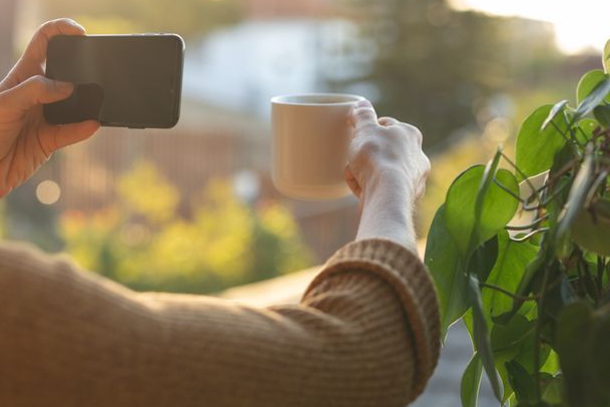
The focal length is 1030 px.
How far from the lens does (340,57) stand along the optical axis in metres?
12.4

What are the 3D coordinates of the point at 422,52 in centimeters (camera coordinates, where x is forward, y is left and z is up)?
(1182, -133, 172)

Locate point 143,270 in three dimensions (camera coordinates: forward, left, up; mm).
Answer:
(5111, 808, -334)

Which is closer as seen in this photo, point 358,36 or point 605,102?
point 605,102

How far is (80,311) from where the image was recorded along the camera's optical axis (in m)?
0.59

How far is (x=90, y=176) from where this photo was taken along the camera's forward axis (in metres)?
8.03

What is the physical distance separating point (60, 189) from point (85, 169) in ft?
1.51

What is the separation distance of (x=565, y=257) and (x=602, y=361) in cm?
15

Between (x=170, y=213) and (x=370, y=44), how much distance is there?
6357 mm

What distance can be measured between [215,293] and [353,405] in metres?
4.41

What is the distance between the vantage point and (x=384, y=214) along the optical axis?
2.51ft

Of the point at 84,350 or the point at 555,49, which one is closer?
the point at 84,350

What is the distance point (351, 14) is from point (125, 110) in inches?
449

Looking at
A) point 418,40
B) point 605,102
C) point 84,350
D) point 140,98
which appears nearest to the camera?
point 84,350

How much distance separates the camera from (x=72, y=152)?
7.75 meters

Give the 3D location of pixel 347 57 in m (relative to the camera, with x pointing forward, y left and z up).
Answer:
(12.31, -0.50, 1.74)

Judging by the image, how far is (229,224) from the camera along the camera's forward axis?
5327 millimetres

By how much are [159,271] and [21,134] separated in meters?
4.12

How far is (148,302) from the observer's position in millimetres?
636

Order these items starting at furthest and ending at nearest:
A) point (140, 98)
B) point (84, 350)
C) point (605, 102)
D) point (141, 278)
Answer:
point (141, 278) → point (140, 98) → point (605, 102) → point (84, 350)

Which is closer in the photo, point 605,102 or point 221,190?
point 605,102

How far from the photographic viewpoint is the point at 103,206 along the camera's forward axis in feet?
26.4

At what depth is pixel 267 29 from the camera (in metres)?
17.6
